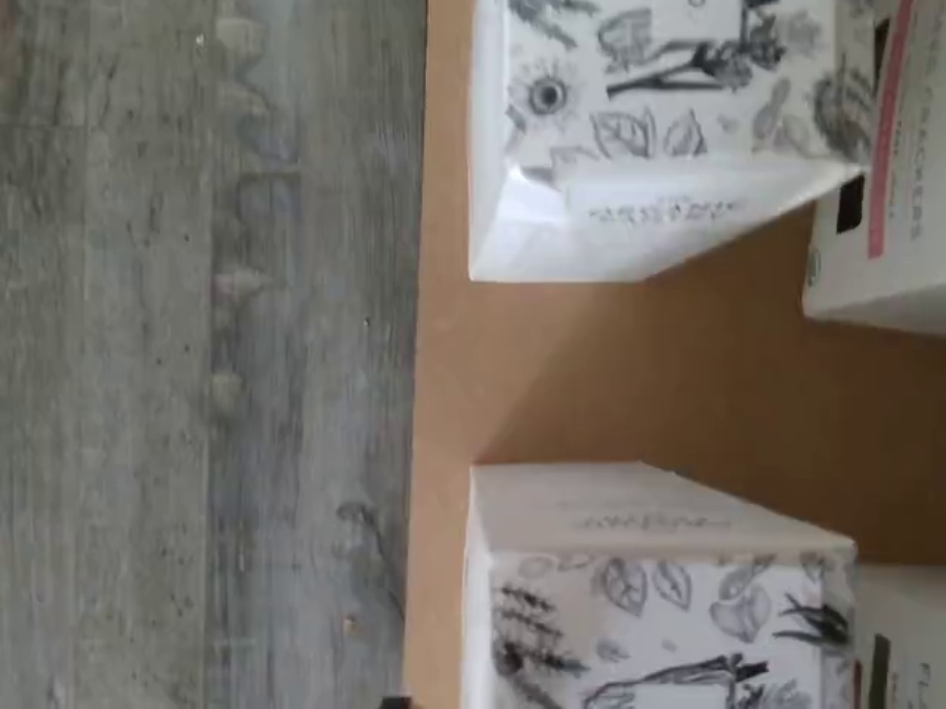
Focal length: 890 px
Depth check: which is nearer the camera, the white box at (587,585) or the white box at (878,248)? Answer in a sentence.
For the white box at (587,585) versus the white box at (878,248), closer to the camera is the white box at (587,585).

